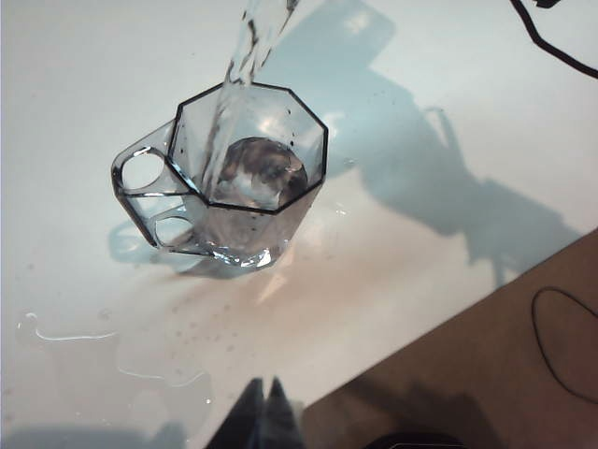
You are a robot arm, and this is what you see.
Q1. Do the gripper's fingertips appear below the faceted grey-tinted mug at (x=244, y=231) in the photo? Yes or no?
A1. Yes.

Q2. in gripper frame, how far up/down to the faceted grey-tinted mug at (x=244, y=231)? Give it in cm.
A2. Down: 3.2 centimetres.

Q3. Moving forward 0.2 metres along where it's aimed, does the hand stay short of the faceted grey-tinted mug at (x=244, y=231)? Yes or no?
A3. No.

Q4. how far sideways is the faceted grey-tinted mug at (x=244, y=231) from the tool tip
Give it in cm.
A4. Left: 2.5 centimetres.

